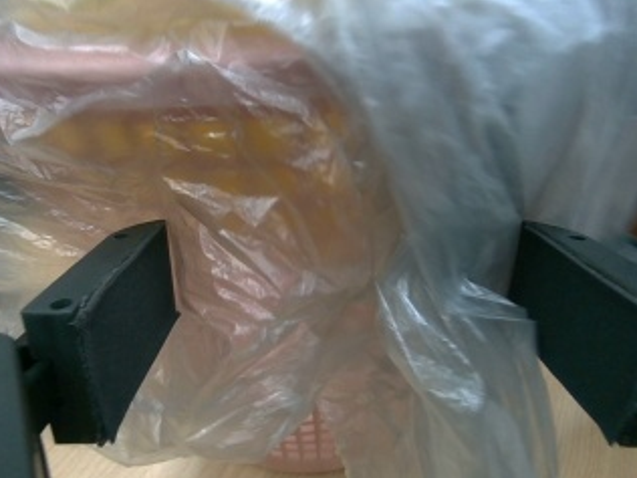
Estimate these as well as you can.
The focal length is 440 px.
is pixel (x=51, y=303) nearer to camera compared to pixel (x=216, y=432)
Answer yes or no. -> yes
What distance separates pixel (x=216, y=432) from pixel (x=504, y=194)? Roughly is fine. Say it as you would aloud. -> five inches
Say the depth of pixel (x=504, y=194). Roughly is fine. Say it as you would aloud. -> four inches
